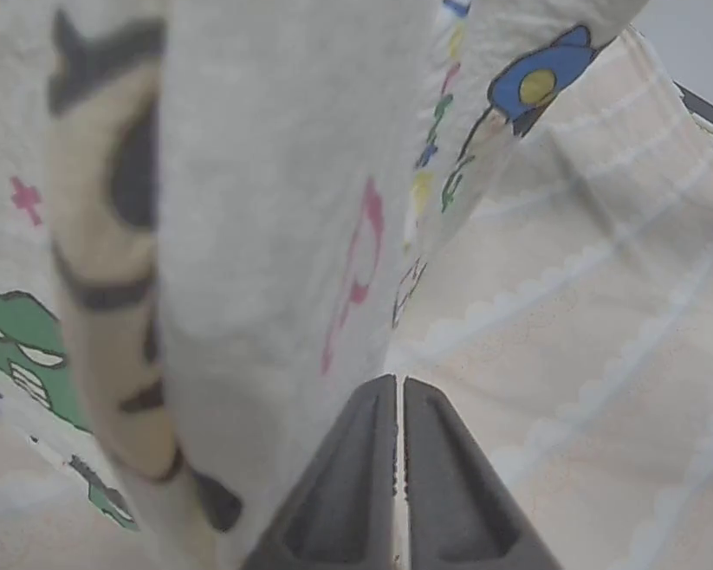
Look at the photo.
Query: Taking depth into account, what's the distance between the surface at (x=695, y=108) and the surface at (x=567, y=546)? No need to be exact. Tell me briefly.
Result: The straight-line distance between the surface at (x=695, y=108) and the surface at (x=567, y=546) is 1.00 metres.
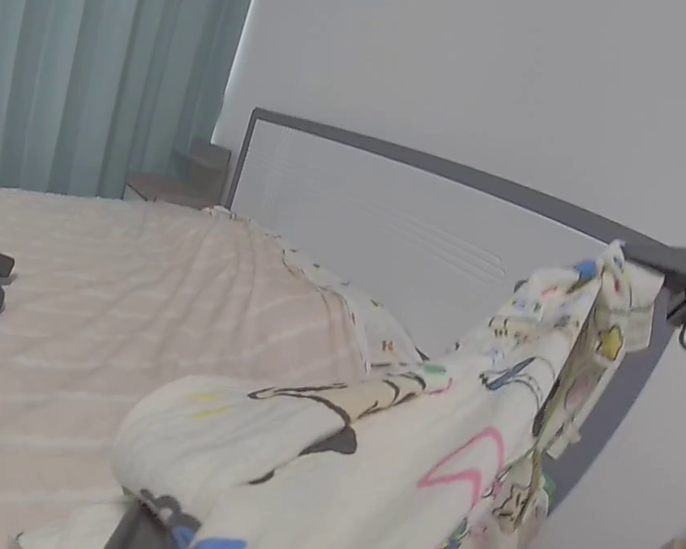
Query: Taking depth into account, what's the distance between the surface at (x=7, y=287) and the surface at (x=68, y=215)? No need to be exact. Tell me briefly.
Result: The straight-line distance between the surface at (x=7, y=287) and the surface at (x=68, y=215) is 0.50 metres.
